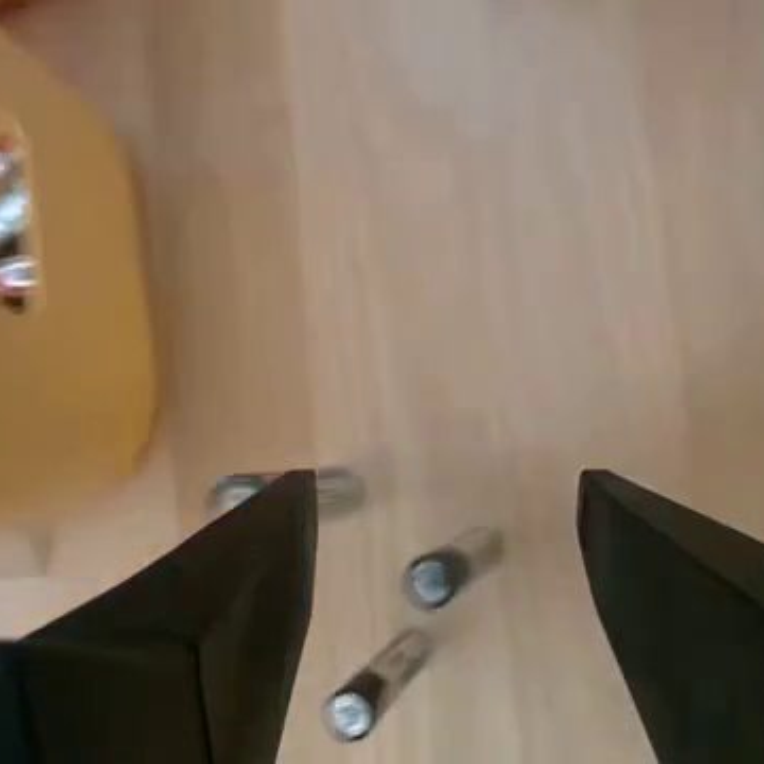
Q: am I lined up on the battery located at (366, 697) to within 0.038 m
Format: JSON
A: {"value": false}
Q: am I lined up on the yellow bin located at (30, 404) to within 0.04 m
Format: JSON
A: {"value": false}
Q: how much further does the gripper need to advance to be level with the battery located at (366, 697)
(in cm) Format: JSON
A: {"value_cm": 1.1}
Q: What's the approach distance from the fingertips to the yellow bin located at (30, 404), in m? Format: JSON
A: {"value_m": 0.045}
